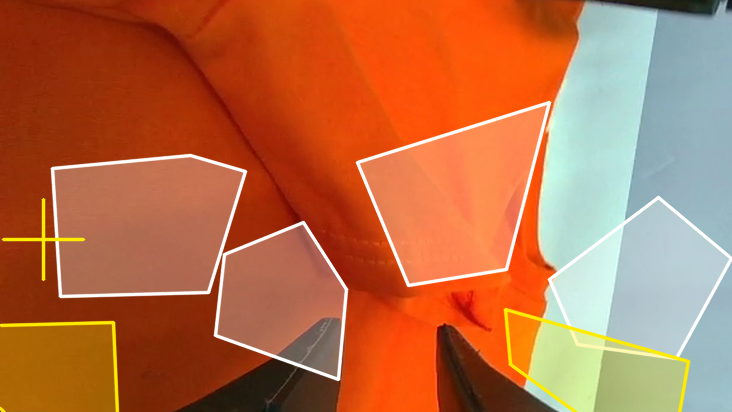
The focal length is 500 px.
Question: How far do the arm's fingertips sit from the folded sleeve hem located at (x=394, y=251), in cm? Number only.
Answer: 2.6

